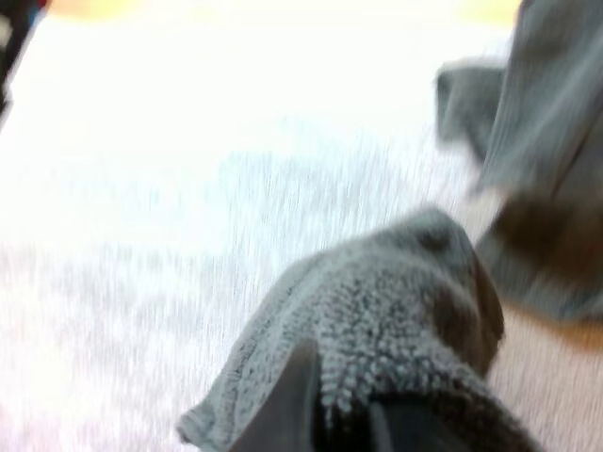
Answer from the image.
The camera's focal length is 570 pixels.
<question>The surface at column 133, row 301 is less than 1000 millimetres from camera, true? Answer yes or no.</question>
<answer>yes</answer>
<question>What's the straight distance from the surface at column 156, row 109 over to the surface at column 279, row 56 (millimetres)? Roughly is fine.</question>
<answer>~137 millimetres</answer>
<question>The surface at column 437, row 50 is it farther from camera than the surface at column 156, row 109? Answer yes or no.</question>
<answer>no</answer>
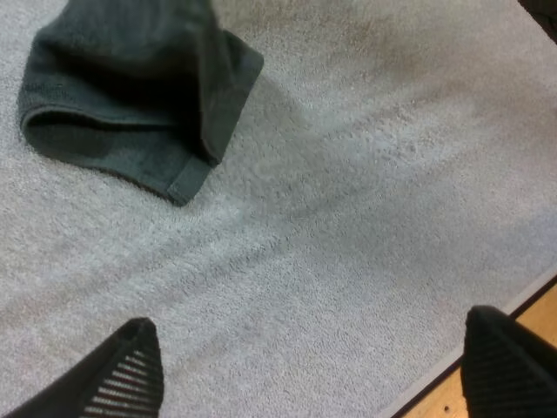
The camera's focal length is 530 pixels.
<question>The surface at column 196, row 355 is less than 600 millimetres from camera, true? Answer yes or no.</question>
<answer>yes</answer>
<question>What's the straight distance from the surface at column 499, row 113 over to the surface at column 196, row 355 (millimetres)? Roughly is fine.</question>
<answer>~383 millimetres</answer>
<question>The surface at column 439, row 375 is it farther from camera than the surface at column 357, row 154? Answer yes or no.</question>
<answer>no</answer>
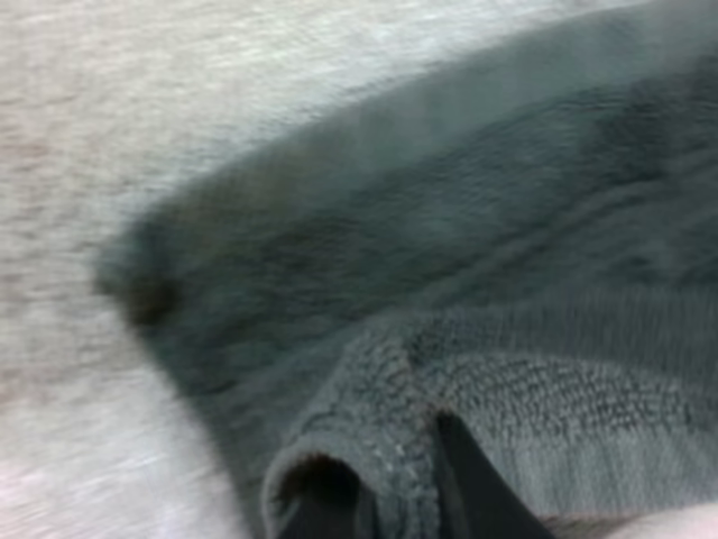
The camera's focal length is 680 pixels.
<question>The surface at column 93, row 468 is less than 300 millimetres from camera, true? Answer yes or no.</question>
<answer>yes</answer>
<question>What's the straight distance from the surface at column 182, row 62 over to the surface at column 591, row 162 (millimetres)? Roughly is fine.</question>
<answer>~78 millimetres</answer>
<question>The surface at column 223, row 184 is it farther from camera than the surface at column 591, row 162? Answer yes or no.</question>
<answer>no</answer>
